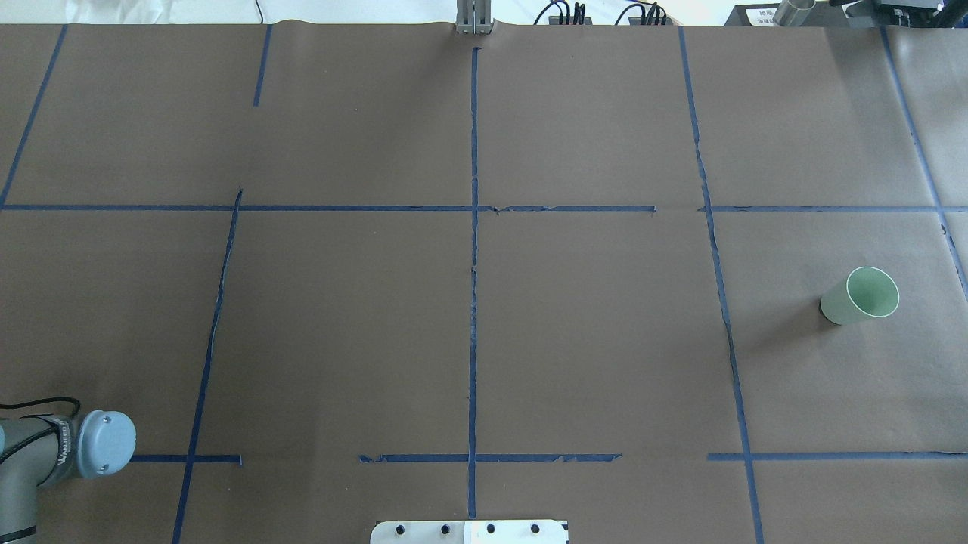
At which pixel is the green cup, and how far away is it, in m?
(868, 291), 0.806 m
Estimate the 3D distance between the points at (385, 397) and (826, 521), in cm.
64.4
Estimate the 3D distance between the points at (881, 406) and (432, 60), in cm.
94.6
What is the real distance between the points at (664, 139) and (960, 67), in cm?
61.8
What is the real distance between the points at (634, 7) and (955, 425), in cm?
97.1
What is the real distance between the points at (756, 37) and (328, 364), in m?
1.000
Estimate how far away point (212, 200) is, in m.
0.898
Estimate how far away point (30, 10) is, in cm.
117.1
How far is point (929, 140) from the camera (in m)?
0.948
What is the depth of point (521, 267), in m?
0.860
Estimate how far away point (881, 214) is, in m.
0.897
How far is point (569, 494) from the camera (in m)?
0.738
